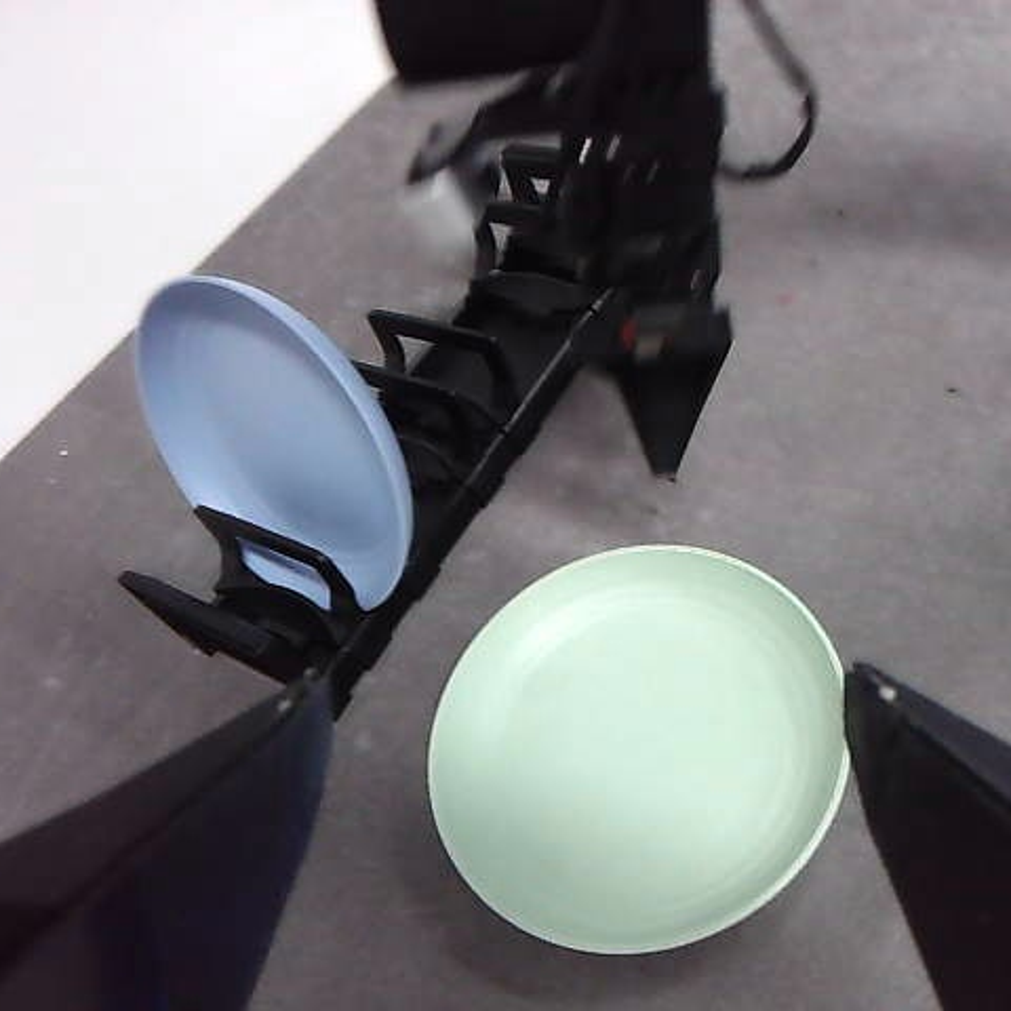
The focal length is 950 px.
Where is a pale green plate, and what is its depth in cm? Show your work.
Location: (637, 742)
Edges: (637, 546), (637, 953)
Size in pixels = 953 − 546 = 407 px
Physical size ≈ 19.8 cm
Distance from the camera = focal length × physical size ÷ size in pixels = 950 × 19.8 ÷ 407 = 46.2 cm
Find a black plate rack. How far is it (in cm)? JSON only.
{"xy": [479, 451], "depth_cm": 58.4}
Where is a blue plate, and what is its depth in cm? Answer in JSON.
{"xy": [268, 432], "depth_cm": 53.6}
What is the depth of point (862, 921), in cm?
39.3
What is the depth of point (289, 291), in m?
0.788
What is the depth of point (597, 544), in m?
0.549
